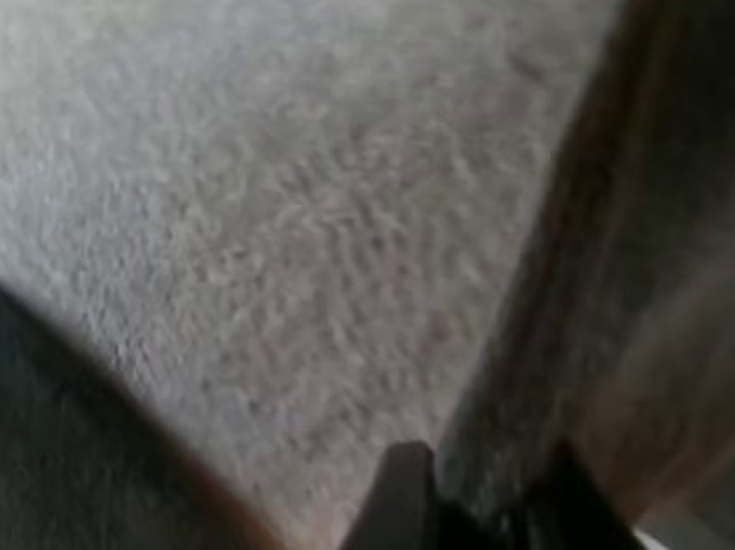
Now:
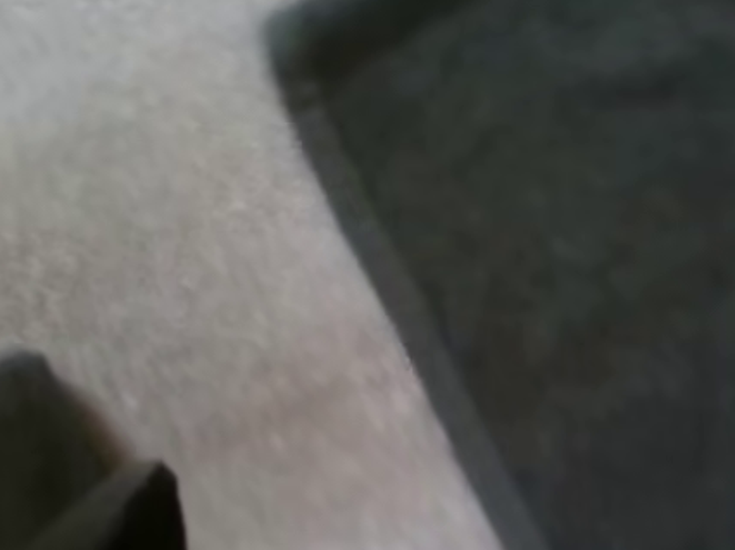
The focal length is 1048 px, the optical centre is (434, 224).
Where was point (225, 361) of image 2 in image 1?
[131, 207]
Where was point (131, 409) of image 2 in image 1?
[56, 282]
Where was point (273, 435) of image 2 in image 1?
[203, 270]
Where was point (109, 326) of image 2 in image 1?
[9, 204]
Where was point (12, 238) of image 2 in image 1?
out of view
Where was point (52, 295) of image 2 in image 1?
out of view
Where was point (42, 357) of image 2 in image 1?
out of view
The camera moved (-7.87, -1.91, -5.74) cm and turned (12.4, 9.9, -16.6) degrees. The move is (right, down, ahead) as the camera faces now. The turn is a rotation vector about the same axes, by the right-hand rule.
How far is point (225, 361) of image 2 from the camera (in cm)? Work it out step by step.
Same point in image 1: (131, 207)
Lens distortion: small
Corrected for the turn = (131, 207) rotated by (-12.4, -9.9, 16.6) degrees = (-95, 319)
Disparity in x = -95 - 225 = -320 px
Pixels from centre = -95 - 434 = -529 px
Depth = (focal length × move right - pixels from centre × move ahead) / disparity = (1048 × (-7.87) - (-529) × (-5.74)) / (-320) = (-8247.76 - 3036.46) / (-320) = -11284.22 / (-320) = 35.3 cm
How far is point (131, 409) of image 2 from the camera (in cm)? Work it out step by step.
Same point in image 1: (56, 282)
Lens distortion: small
Corrected for the turn = (56, 282) rotated by (-12.4, -9.9, 16.6) degrees = (-212, 375)
Disparity in x = -212 - 131 = -343 px
Pixels from centre = -212 - 434 = -646 px
Depth = (focal length × move right - pixels from centre × move ahead) / disparity = (1048 × (-7.87) - (-646) × (-5.74)) / (-343) = (-8247.76 - 3708.04) / (-343) = -11955.8 / (-343) = 34.9 cm
